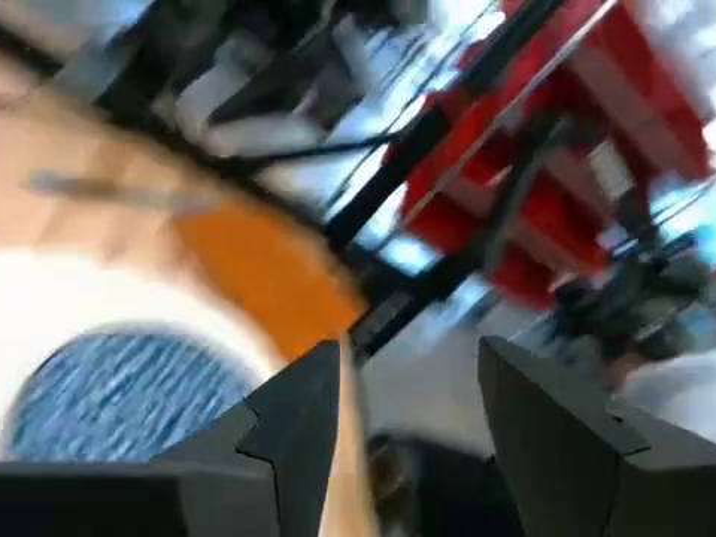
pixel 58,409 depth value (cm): 32.4
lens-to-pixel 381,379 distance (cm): 180.8
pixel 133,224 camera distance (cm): 51.3
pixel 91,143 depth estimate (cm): 55.6
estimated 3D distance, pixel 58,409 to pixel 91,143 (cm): 34.8
